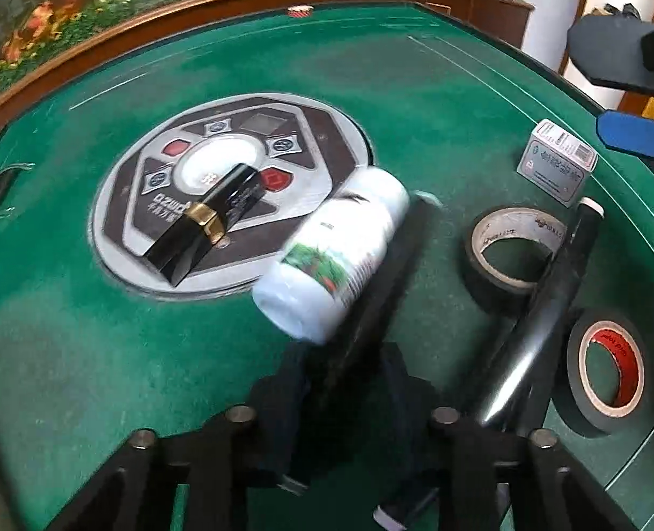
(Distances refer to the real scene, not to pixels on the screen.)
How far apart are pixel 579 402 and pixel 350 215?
0.125 m

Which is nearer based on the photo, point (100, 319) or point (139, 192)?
point (100, 319)

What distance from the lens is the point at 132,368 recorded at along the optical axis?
0.129 metres

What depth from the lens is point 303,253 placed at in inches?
4.43

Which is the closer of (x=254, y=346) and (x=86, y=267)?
(x=254, y=346)

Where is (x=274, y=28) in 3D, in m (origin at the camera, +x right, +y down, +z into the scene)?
(-0.079, -0.339, 0.379)

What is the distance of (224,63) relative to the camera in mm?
308

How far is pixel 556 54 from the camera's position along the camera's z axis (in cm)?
97.9

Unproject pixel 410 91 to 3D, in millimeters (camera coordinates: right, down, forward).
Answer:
(72, -154, 255)

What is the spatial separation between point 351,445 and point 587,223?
127 mm

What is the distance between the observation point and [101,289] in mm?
152

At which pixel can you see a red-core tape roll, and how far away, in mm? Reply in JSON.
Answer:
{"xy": [607, 374], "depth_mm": 113}

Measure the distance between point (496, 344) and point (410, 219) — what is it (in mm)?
68

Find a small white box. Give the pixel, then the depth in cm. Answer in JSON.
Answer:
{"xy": [557, 162], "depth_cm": 16.2}

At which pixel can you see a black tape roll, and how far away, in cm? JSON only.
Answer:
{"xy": [512, 249], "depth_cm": 15.9}

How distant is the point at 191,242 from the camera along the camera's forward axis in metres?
0.150

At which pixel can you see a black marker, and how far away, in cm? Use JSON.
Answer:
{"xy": [376, 287], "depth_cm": 12.5}

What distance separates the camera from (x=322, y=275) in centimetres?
11.0

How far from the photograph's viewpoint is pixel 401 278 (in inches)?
5.10

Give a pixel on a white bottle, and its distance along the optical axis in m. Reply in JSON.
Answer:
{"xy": [333, 255], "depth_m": 0.113}

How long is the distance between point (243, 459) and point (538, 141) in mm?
219

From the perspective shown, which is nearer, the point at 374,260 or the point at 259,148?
the point at 374,260
